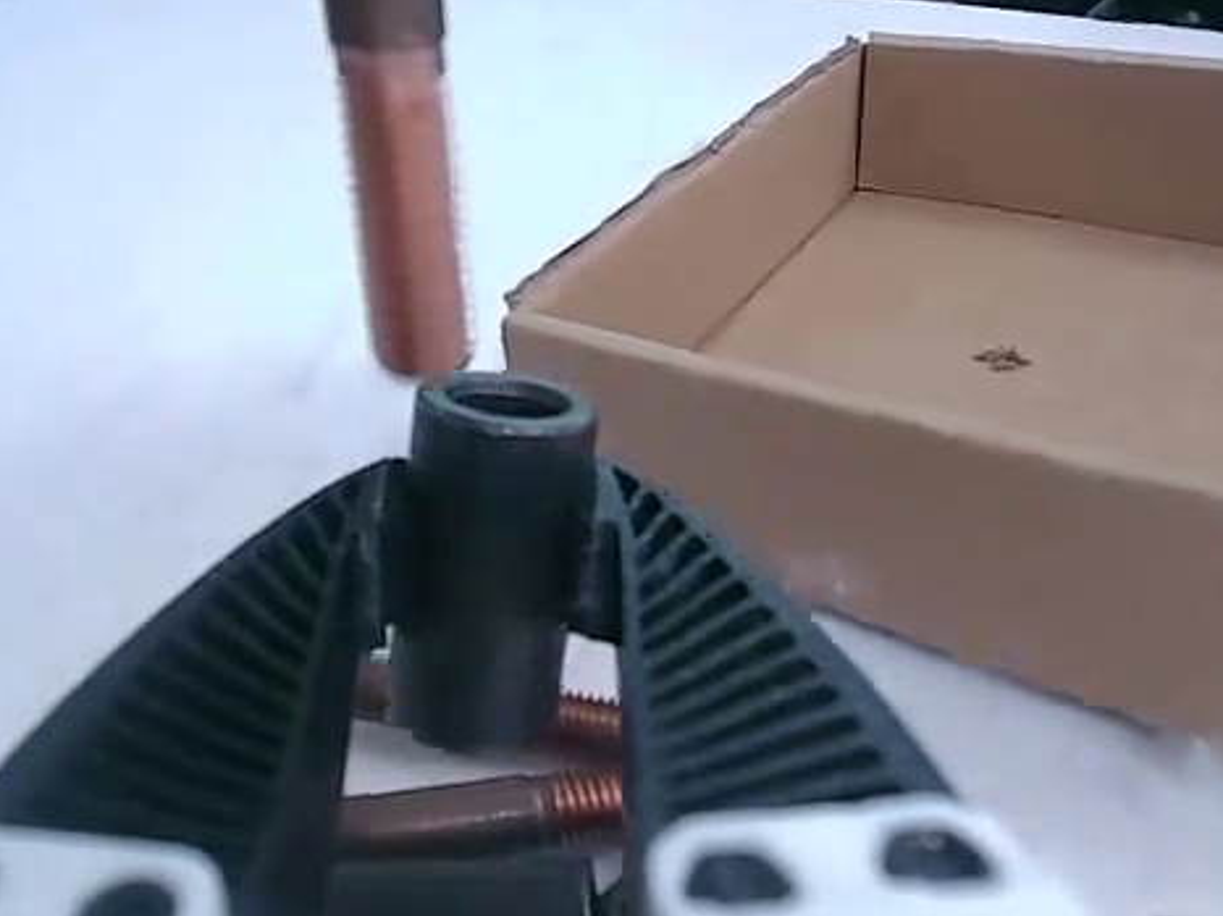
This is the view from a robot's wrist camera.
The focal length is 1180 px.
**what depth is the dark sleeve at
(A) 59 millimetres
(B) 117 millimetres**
(B) 117 millimetres

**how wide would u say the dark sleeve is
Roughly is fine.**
21 millimetres

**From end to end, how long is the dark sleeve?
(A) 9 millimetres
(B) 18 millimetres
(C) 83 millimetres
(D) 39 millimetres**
(D) 39 millimetres

